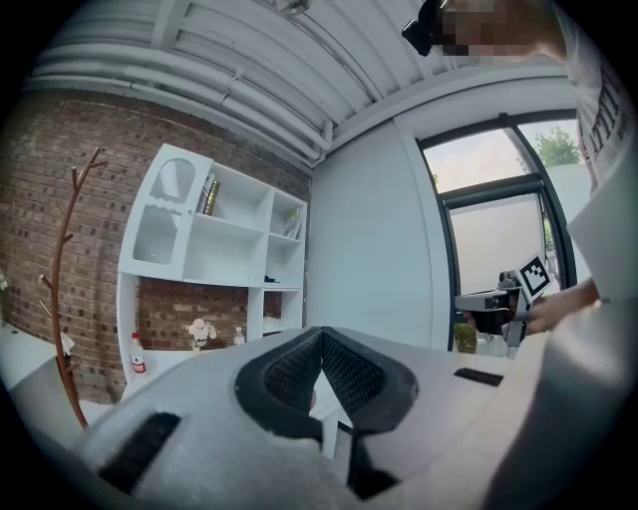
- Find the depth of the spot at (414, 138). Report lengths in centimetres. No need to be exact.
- Its depth is about 89 centimetres.
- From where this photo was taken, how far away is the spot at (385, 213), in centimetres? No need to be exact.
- Close to 101 centimetres.
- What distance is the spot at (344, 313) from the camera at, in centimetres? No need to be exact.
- I'd estimate 111 centimetres.
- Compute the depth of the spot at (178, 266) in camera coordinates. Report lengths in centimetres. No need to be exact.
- 51 centimetres or so.
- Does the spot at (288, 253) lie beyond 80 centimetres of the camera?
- yep
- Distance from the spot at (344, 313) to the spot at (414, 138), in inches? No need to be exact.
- Around 59 inches, point to point.
